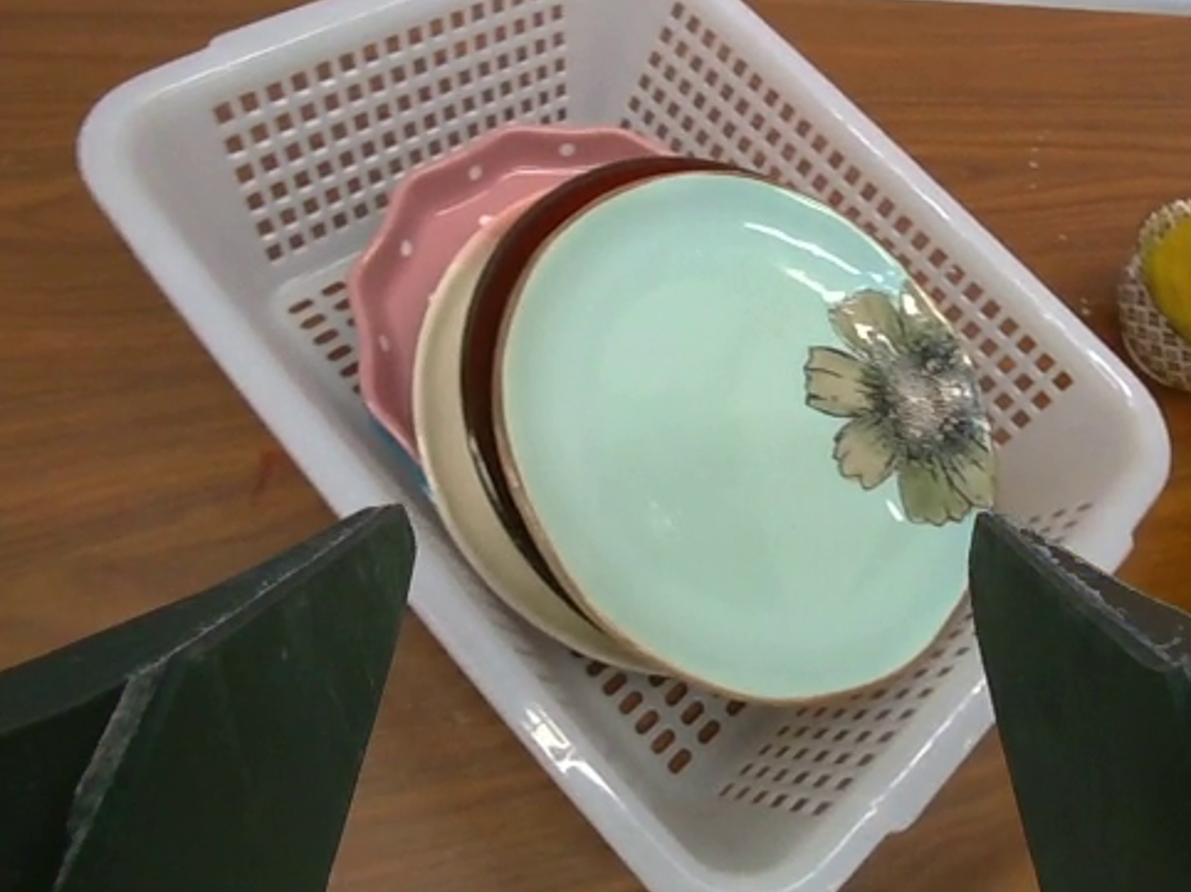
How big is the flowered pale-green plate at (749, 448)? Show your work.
True size ~ 18.9 cm
Edge pixels: (579, 219), (908, 658)
Apparent size = sqrt((908 - 579)**2 + (658 - 219)**2) = 549 px
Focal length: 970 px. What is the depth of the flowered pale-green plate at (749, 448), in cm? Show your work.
Distance from the camera = focal length * true size / apparent size = 970 * 18.9 / 549 = 33.4 cm
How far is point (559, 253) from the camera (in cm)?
33.3
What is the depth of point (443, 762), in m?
0.346
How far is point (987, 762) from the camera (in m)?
0.400
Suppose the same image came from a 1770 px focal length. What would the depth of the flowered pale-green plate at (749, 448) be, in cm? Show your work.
Distance from the camera = focal length * true size / apparent size = 1770 * 18.9 / 549 = 60.9 cm
